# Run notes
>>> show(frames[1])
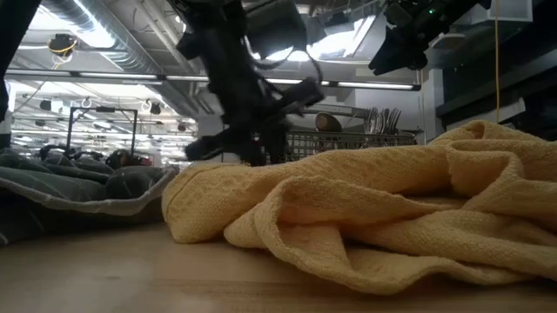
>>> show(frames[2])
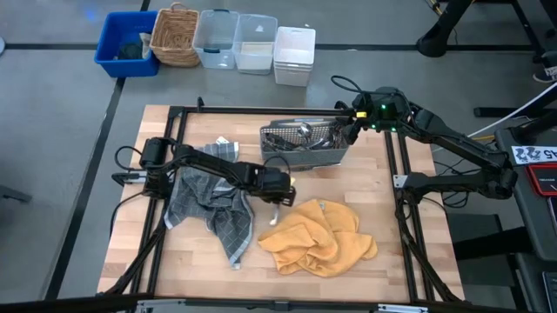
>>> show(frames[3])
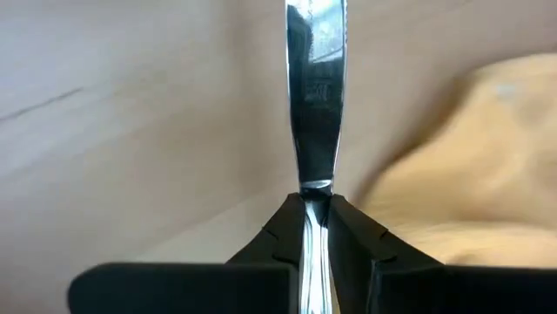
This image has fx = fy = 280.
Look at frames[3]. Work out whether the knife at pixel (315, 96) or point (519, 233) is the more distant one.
point (519, 233)
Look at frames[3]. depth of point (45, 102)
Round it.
10cm
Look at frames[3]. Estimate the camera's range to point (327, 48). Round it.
8cm
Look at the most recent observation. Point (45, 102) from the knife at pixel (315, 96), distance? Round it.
9cm
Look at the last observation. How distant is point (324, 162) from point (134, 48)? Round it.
8cm
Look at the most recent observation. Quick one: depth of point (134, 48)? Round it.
11cm
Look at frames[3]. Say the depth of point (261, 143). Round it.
13cm
